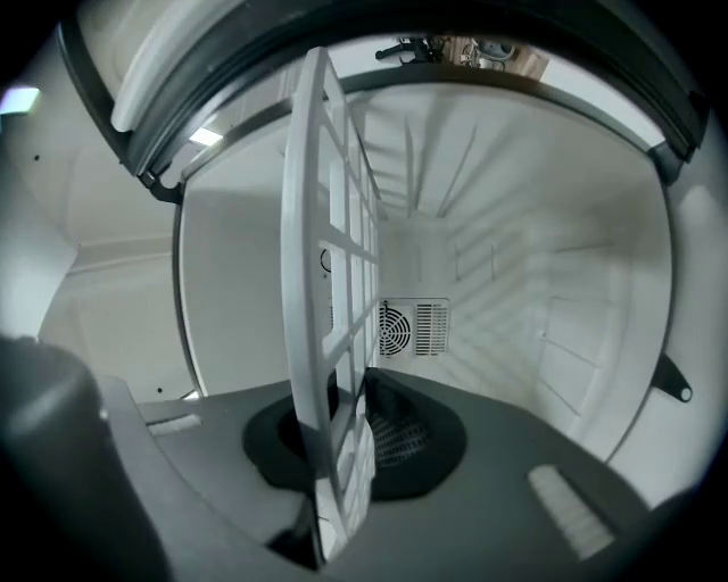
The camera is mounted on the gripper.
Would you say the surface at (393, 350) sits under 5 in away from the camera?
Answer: no
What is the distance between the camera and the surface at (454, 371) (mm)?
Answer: approximately 261 mm
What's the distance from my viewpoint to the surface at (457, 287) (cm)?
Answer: approximately 24.7 cm
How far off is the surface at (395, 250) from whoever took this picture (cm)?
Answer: approximately 25.6 cm
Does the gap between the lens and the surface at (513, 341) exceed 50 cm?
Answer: no
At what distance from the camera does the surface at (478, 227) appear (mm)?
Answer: approximately 227 mm
